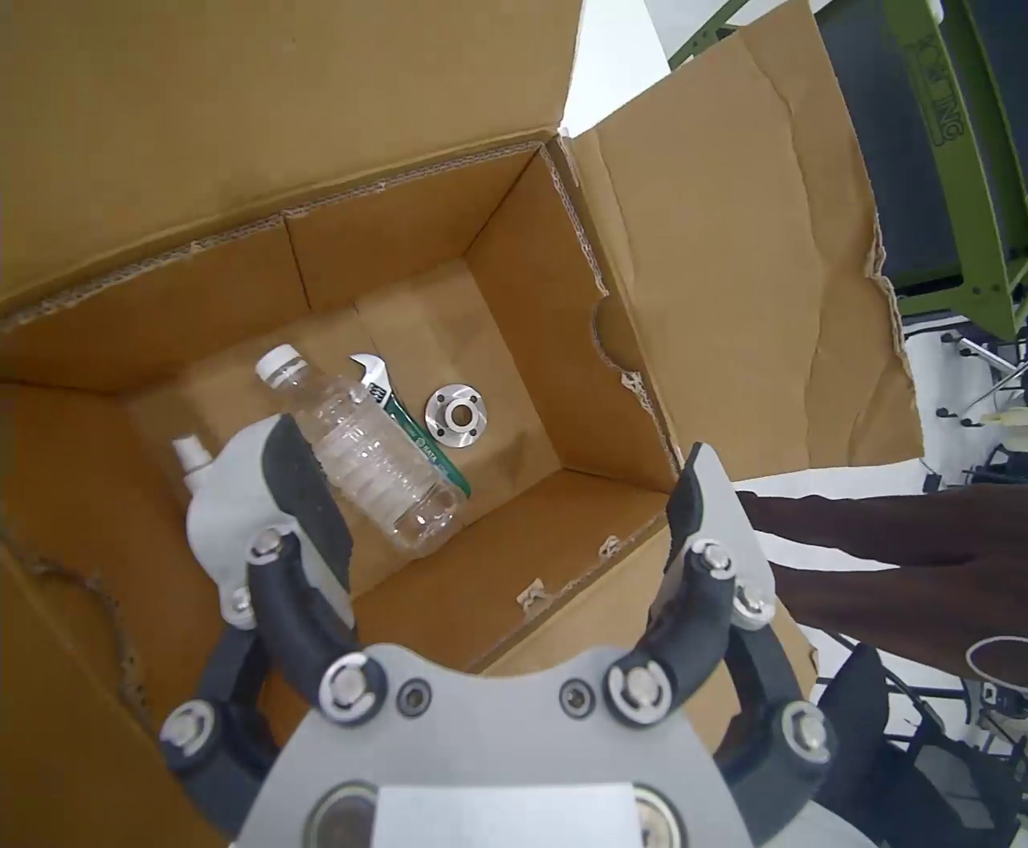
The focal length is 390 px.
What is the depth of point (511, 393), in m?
0.353
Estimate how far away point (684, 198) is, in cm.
19.6
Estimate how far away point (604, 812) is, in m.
0.046
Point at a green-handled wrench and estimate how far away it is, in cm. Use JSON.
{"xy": [405, 426], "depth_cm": 31.1}
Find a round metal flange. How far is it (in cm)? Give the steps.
Pixel: (456, 417)
Endpoints: (452, 384), (459, 448)
Size in the image = √((459 - 452)² + (448 - 384)²) = 64 px
Real size ≈ 5.5 cm
Depth = focal length · real size / size in the image = 390 · 5.5 / 64 = 33.5 cm
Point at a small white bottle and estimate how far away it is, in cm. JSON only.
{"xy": [185, 455], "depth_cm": 24.3}
